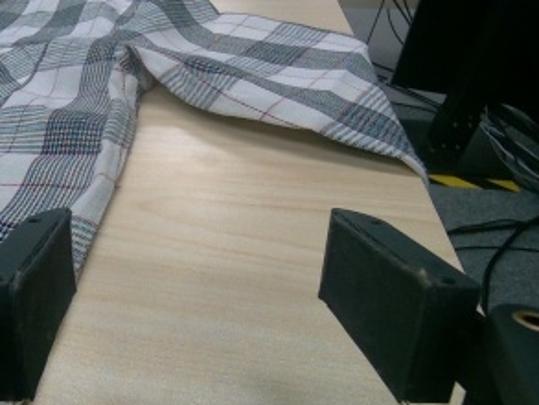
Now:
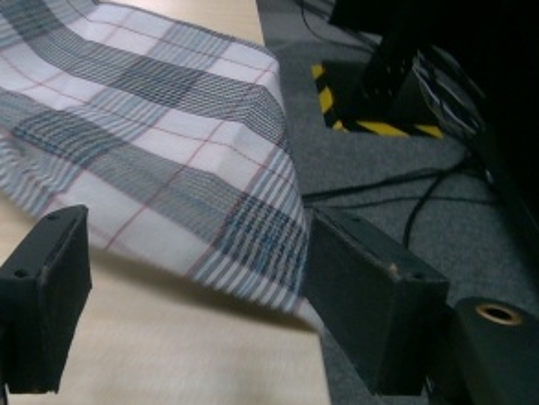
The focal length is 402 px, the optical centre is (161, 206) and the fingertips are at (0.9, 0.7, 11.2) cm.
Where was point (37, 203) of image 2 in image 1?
[209, 95]
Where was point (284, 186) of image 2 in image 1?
[383, 104]
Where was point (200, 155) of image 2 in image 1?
[317, 83]
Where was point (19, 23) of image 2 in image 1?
[172, 16]
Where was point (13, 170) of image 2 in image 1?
[189, 79]
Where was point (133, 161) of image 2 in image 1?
[270, 81]
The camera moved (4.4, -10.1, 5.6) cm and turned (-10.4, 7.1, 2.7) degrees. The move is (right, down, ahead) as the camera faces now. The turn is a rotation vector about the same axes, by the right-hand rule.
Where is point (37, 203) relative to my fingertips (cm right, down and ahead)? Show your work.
In image 1: (209, 95)
Lens distortion: small
With the camera's turn undone = (209, 95) rotated by (10.4, -7.1, -2.7) degrees = (153, 11)
Parallax in y = 11 - 203 = -192 px
Pixels from centre = 11 - 206 = -195 px
Depth = (focal length * move down - pixels from centre * move ahead) / parallax = (402 * (-10.1) - (-195) * 5.6) / (-192) = (-4060.2 - (-1092)) / (-192) = -2968.2 / (-192) = 15.5 cm
Right of the camera = (x - centre x) * depth / focal length = (37 - 161) * 15.5 / 402 = -4.8 cm
Down from the camera = (y - centre y) * depth / focal length = (203 - 206) * 15.5 / 402 = -0.1 cm
Offset = (right, down, depth) - fingertips = (-4.8, -0.1, 15.5) - (0.9, 0.7, 11.2) = (-5.7, -0.8, 4.3) cm
Between the fingers? no
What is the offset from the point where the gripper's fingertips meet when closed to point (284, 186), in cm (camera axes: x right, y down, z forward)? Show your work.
In image 1: (383, 104)
Lens distortion: small
With the camera's turn undone = (383, 104) rotated by (10.4, -7.1, -2.7) degrees = (327, 21)
Parallax in y = 21 - 186 = -165 px
Pixels from centre = 21 - 206 = -185 px
Depth = (focal length * move down - pixels from centre * move ahead) / parallax = (402 * (-10.1) - (-185) * 5.6) / (-165) = (-4060.2 - (-1036)) / (-165) = -3024.2 / (-165) = 18.3 cm
Right of the camera = (x - centre x) * depth / focal length = (284 - 161) * 18.3 / 402 = 5.6 cm
Down from the camera = (y - centre y) * depth / focal length = (186 - 206) * 18.3 / 402 = -0.9 cm
Offset = (right, down, depth) - fingertips = (5.6, -0.9, 18.3) - (0.9, 0.7, 11.2) = (4.7, -1.6, 7.1) cm
Between the fingers? no
